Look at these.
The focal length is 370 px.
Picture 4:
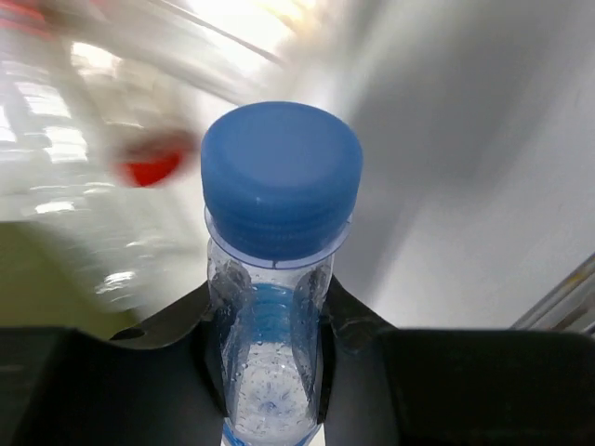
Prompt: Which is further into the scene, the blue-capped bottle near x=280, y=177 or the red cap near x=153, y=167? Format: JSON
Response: {"value": "red cap"}

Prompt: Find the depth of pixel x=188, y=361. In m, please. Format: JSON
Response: {"value_m": 0.070}

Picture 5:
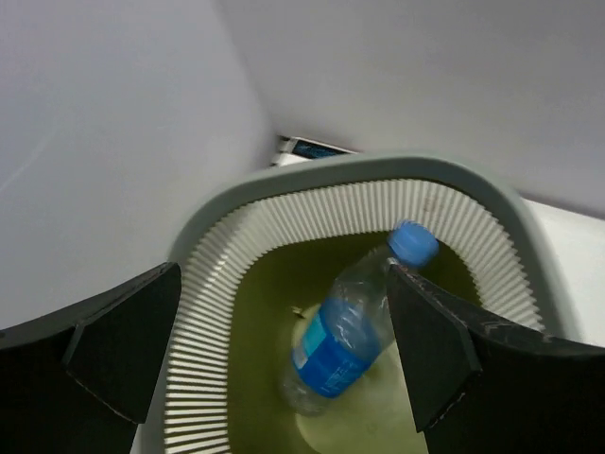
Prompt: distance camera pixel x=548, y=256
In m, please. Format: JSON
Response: {"value_m": 0.210}

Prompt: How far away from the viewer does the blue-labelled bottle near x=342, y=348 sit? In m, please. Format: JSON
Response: {"value_m": 0.320}

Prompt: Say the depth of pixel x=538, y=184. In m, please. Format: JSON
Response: {"value_m": 0.501}

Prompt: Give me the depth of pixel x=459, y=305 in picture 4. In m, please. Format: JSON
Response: {"value_m": 0.257}

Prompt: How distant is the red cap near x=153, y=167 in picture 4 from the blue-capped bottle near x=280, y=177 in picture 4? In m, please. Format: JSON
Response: {"value_m": 0.150}

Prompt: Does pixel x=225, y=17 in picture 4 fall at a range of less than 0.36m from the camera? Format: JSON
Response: {"value": true}

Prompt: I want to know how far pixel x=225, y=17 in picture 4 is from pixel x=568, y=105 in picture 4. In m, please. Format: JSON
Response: {"value_m": 0.170}

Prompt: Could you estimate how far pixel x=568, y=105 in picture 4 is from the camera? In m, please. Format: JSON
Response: {"value_m": 0.170}

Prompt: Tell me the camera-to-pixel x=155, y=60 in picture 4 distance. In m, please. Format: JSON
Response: {"value_m": 0.199}

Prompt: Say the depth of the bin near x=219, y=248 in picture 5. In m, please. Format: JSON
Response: {"value_m": 0.312}

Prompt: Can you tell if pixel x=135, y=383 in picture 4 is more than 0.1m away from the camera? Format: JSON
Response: {"value": false}

